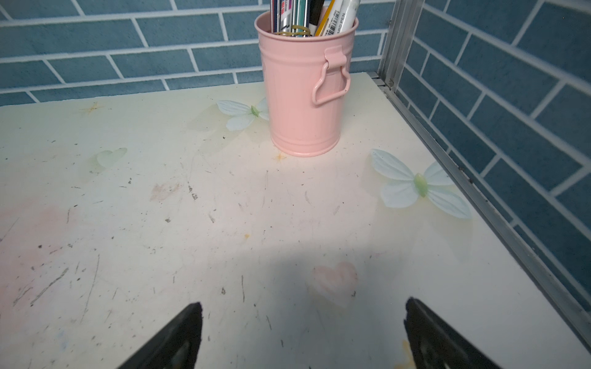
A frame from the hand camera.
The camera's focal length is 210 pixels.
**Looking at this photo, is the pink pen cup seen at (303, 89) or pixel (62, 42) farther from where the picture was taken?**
Pixel (62, 42)

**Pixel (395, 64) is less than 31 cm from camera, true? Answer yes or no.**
No

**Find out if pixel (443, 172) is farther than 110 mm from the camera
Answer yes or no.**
Yes

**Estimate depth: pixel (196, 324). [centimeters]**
8.8 cm

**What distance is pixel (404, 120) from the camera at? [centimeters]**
30.6 cm

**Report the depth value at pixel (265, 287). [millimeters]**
165 mm

